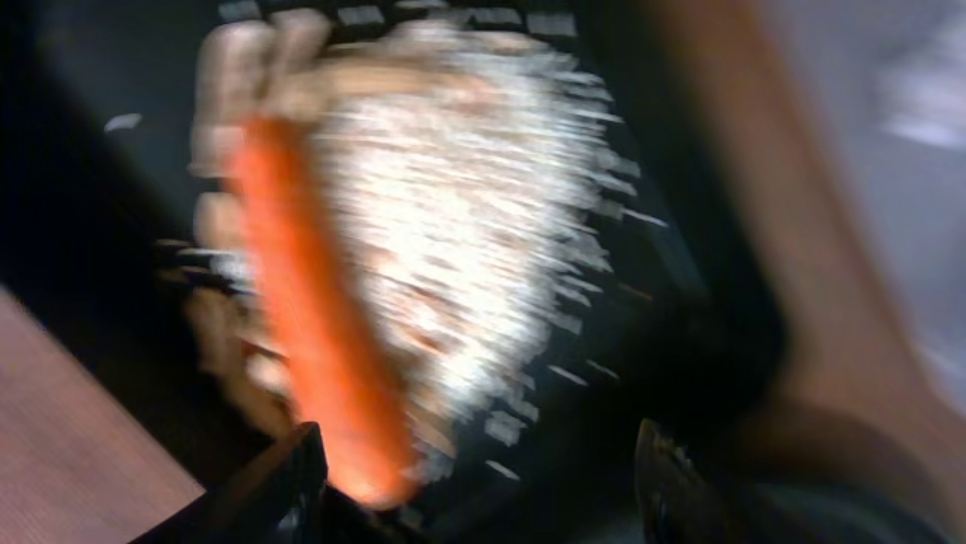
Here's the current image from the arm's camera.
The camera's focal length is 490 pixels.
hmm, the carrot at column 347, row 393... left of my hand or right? left
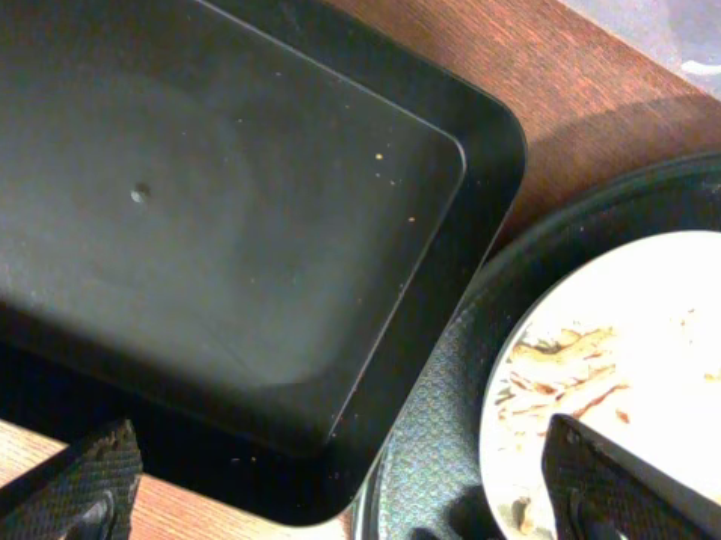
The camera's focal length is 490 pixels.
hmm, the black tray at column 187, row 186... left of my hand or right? left
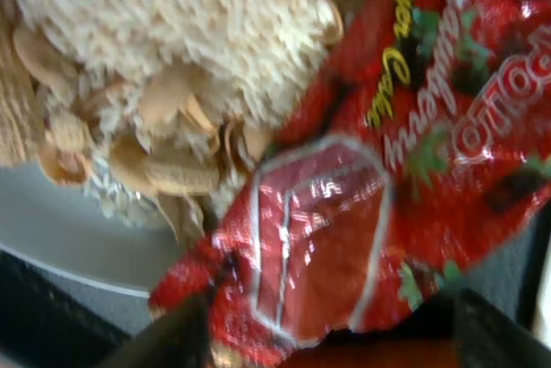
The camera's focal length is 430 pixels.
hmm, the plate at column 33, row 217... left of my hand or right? left
